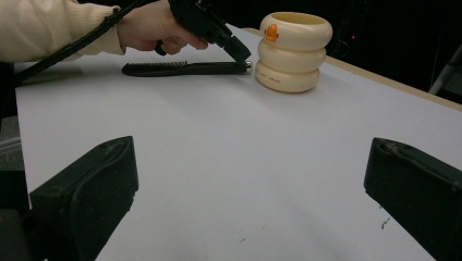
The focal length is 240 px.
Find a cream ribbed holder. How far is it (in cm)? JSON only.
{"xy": [295, 33], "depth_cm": 30.6}
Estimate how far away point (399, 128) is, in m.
0.301
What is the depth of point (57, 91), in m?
0.328
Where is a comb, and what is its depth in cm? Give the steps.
Pixel: (180, 67)
Edges: (122, 70), (251, 66)
Size in pixels = sqrt((251 - 122)**2 + (70 - 66)**2) = 129 px
True size ~ 21.1 cm
Depth = focal length * true size / size in pixels = 240 * 21.1 / 129 = 39.3 cm
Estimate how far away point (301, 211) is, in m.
0.195
